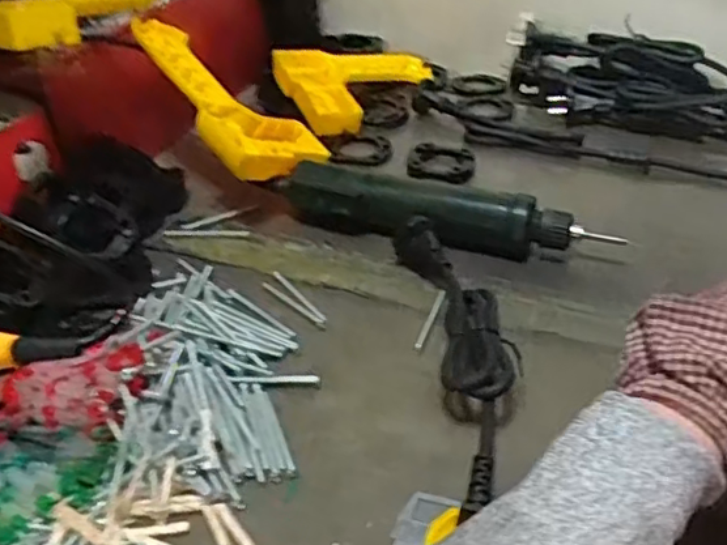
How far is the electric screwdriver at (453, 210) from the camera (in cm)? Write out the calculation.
Edges: (278, 188), (625, 245)
Actual span across the line of sight ≈ 26.0 cm
Apparent span = √((625 - 278)² + (245 - 188)²) = 352 px
Focal length ≈ 730 px
Distance from the camera = focal length × actual span / apparent span = 730 × 26.0 / 352 = 53.9 cm
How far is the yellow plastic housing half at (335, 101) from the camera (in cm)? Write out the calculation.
Edges: (272, 75), (432, 75)
Actual span across the line of sight ≈ 15.7 cm
Apparent span = 432 - 272 = 160 px
Distance from the camera = focal length × actual span / apparent span = 730 × 15.7 / 160 = 71.6 cm
